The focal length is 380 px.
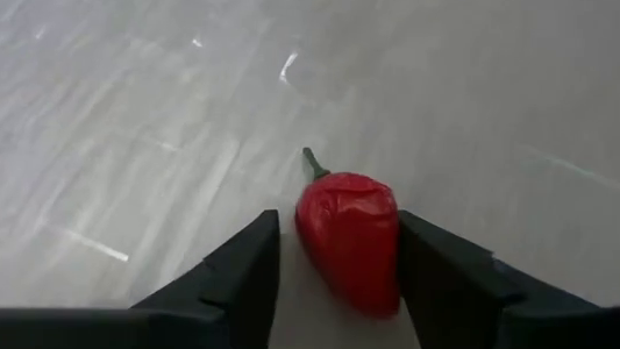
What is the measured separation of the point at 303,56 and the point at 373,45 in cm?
2.5

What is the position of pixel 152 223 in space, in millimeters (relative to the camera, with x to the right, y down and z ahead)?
(-44, 14, 105)

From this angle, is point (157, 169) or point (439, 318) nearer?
point (439, 318)

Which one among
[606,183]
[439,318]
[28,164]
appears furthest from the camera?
[606,183]

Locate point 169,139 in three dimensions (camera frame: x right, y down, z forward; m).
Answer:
(-0.042, -0.011, 0.111)

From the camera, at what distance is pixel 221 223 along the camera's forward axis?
107 millimetres

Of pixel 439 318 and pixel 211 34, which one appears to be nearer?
pixel 439 318

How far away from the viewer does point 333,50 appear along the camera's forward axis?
0.412 feet

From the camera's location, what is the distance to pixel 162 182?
108 millimetres

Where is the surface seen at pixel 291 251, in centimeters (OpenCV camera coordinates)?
(-0.5, 2.2, 10.7)

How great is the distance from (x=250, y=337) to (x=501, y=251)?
3.20 inches

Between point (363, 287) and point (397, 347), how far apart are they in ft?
0.079

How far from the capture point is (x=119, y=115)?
111 millimetres

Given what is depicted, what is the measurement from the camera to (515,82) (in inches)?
5.16

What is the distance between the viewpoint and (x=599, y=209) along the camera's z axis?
12.2cm

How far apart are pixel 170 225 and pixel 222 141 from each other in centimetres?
2.9

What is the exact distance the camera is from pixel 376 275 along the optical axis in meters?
0.095

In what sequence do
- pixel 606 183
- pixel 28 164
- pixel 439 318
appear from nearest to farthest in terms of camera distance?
pixel 439 318 → pixel 28 164 → pixel 606 183

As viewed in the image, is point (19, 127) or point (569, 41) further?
point (569, 41)

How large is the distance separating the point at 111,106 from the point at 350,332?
0.096 metres

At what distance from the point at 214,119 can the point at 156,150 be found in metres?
0.020

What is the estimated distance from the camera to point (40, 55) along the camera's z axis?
11.3 cm

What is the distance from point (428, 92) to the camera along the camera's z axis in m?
0.126
